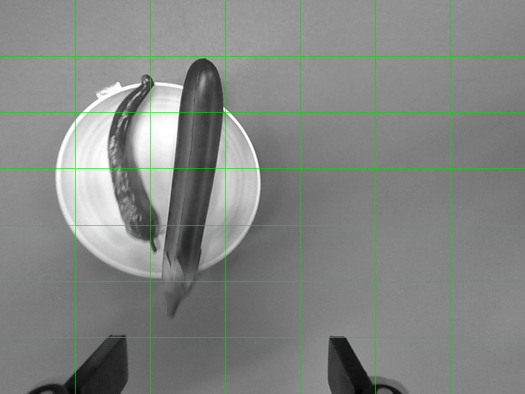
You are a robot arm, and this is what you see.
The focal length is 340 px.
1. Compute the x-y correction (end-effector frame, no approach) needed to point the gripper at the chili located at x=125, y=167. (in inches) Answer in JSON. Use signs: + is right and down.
{"right_in": -4.3, "down_in": -3.7}
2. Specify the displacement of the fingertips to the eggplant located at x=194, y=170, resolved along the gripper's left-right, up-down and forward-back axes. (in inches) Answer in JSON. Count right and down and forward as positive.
{"right_in": -1.6, "down_in": -3.5, "forward_in": 5.9}
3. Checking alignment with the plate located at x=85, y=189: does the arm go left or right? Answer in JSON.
{"result": "left"}
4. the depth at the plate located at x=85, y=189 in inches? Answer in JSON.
{"result_in": 13.3}
